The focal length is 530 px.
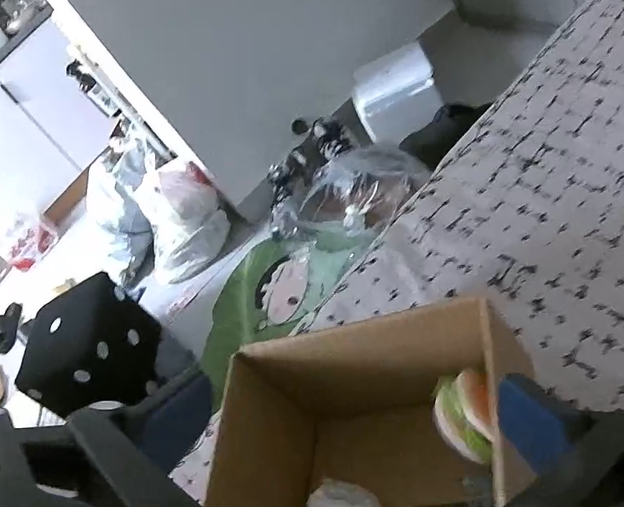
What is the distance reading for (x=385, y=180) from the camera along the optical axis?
1101mm

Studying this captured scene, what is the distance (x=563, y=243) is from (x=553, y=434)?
0.903 feet

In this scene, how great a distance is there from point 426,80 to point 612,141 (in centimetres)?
88.1

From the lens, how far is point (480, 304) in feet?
0.792

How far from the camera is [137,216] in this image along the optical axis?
144.4 centimetres

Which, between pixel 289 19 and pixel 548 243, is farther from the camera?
pixel 289 19

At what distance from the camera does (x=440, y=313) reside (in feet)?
0.833

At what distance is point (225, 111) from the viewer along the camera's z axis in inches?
49.87

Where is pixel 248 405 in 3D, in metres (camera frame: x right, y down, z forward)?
(-0.038, 0.088, 0.302)

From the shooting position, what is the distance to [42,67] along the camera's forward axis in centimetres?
196.9

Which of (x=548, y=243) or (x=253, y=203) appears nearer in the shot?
(x=548, y=243)

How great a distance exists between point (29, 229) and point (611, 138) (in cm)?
220.6

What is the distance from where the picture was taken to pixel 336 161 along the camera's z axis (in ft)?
3.898

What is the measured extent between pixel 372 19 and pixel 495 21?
378 mm

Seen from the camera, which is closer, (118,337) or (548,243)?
(548,243)

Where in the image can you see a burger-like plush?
(459, 418)

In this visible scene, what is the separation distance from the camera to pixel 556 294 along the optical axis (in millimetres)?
319

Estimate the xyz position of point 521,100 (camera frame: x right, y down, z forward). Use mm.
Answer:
(185, -137, 438)
